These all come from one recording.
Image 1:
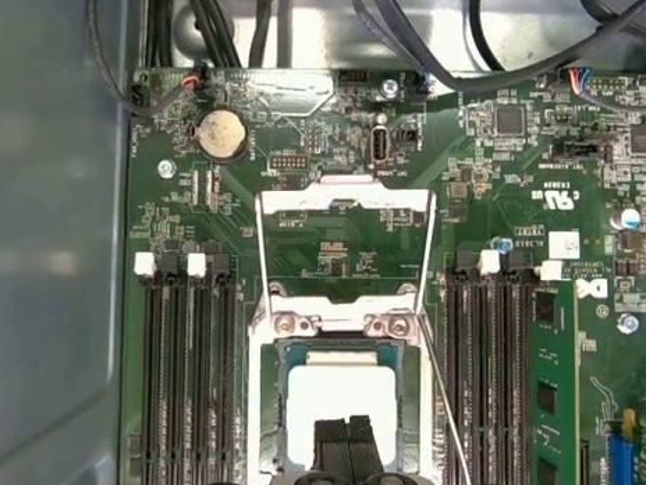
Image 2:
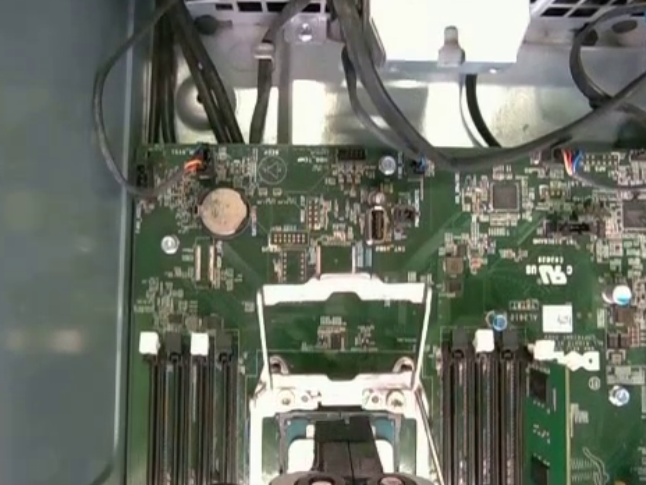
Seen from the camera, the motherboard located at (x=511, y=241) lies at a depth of 24 cm.
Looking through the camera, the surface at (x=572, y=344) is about 24 cm away.
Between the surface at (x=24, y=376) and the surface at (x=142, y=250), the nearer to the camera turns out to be the surface at (x=24, y=376).
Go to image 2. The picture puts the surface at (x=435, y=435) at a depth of 24 cm.
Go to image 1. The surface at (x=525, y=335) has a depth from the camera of 23 cm.
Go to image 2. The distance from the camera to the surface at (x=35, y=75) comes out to 16 cm.
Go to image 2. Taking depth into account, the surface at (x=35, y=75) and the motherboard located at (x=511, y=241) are 19 cm apart.
